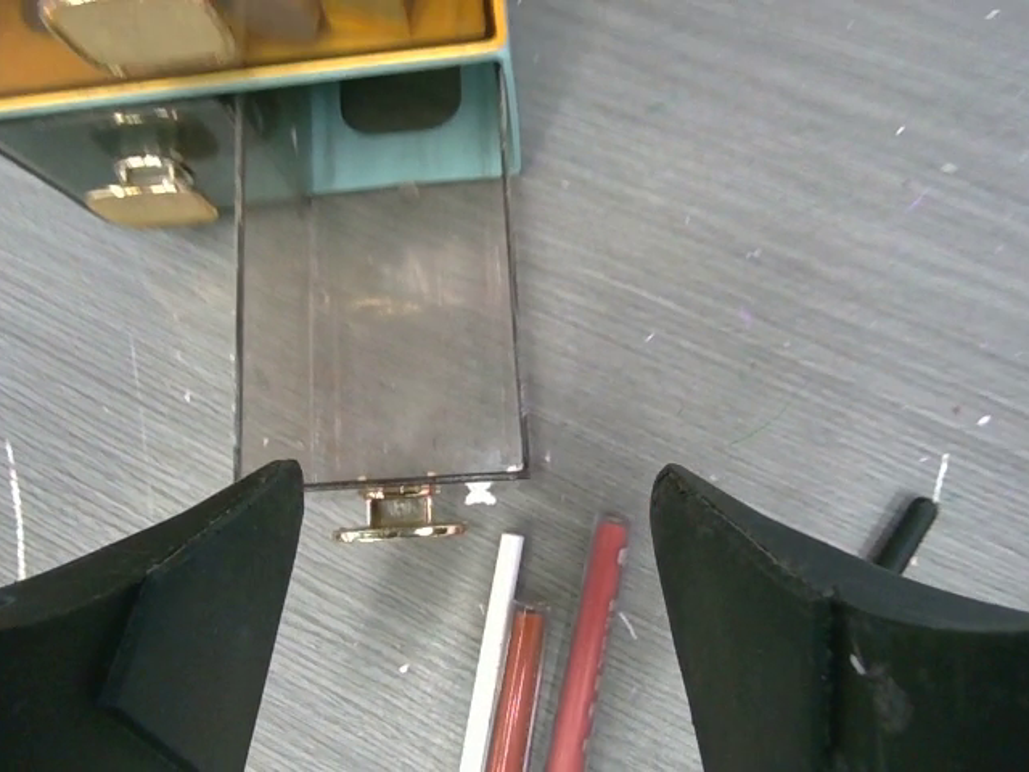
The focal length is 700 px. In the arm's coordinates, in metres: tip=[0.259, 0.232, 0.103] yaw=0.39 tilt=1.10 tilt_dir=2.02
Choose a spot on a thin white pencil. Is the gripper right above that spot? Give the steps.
Thin white pencil: pixel (510, 546)
Spot straight below the gripper: (505, 506)
Offset right in the image ≈ 0.002 m
Offset up in the image ≈ -0.014 m
Image right, in the arm's axes = (cos(yaw), sin(yaw)) = (cos(0.39), sin(0.39)) = (0.925, 0.380)
Image up, in the arm's axes = (-sin(yaw), cos(yaw)) = (-0.380, 0.925)
Move = offset right · image right + offset up · image up = 0.002 · (0.925, 0.380) + (-0.014) · (-0.380, 0.925) = (0.007, -0.012) m
Target = tip + move = (0.259, 0.232) + (0.007, -0.012) = (0.266, 0.220) m
Length of the move = √(0.007² + (-0.012)²) = 0.014 m
Lined up (within 0.02 m)? 0.014 < 0.02, so yes
